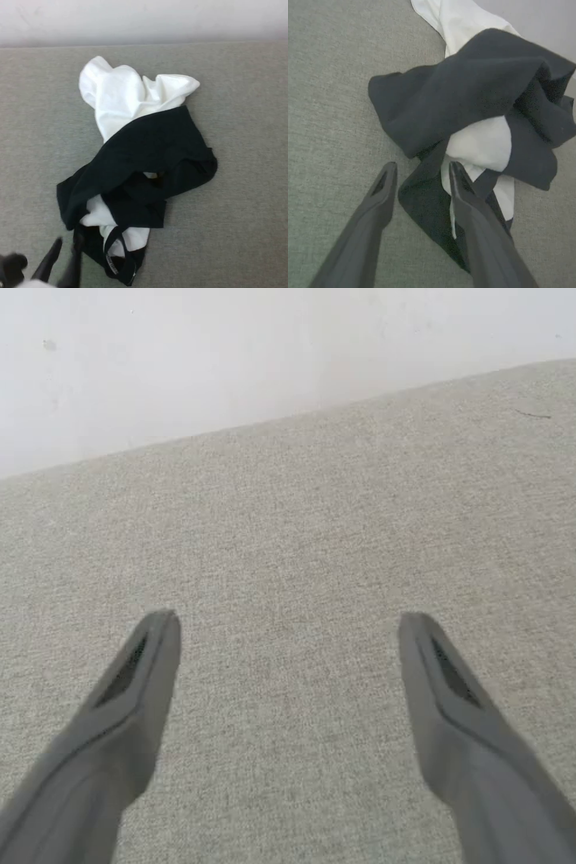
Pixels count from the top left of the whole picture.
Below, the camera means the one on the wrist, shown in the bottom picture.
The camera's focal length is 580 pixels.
**The surface at <348, 463>: more than 100 mm from the lens or not? Reply YES or NO.**
YES.

**Which sits in front relative to the camera, the surface at <48, 493> or the surface at <427, 568>?**
The surface at <427, 568>.

**Check which of the surface at <49, 437> and the surface at <11, 534> is farther from the camera.**
The surface at <49, 437>.

